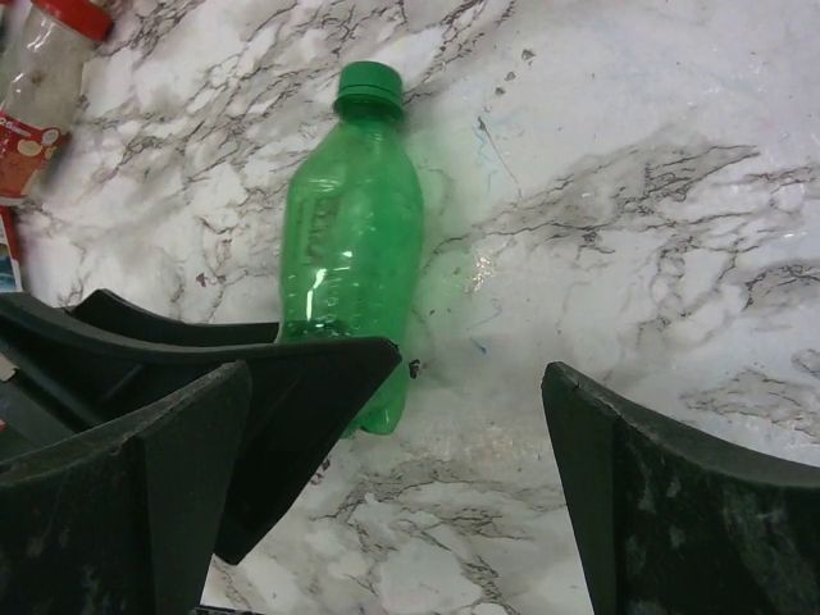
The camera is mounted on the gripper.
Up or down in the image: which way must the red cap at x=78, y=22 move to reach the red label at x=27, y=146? down
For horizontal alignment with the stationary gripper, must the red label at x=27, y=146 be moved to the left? no
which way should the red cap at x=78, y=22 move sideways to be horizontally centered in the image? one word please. right
